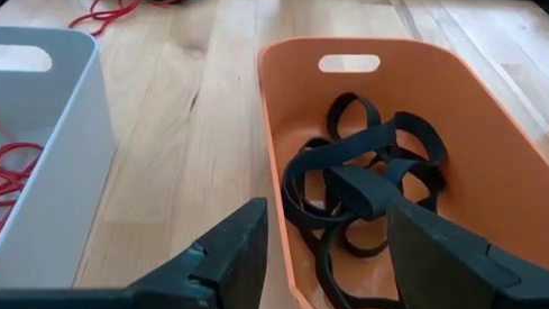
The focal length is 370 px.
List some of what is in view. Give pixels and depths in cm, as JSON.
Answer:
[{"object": "red-orange basket", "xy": [513, 167], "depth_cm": 20.4}]

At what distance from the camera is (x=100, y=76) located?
230 millimetres

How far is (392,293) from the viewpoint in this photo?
0.682 feet

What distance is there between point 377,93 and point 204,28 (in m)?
0.220

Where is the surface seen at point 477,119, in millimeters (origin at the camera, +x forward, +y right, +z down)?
(233, 132, -23)

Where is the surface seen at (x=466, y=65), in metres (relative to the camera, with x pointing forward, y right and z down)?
(0.246, 0.132, -0.061)

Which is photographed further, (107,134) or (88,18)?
(88,18)

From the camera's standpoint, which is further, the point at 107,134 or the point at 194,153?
the point at 194,153

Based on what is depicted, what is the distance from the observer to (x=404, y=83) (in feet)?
0.918

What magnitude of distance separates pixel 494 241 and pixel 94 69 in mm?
259

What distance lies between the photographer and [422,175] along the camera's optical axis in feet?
0.851

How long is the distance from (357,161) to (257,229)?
0.610 feet

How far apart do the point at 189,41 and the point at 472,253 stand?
0.371 meters

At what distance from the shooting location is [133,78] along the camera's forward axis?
13.29 inches

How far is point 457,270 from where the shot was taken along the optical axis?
0.218 feet

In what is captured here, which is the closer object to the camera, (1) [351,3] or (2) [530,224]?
(2) [530,224]

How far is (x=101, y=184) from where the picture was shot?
0.245 m

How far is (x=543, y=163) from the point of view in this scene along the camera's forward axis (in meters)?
0.185
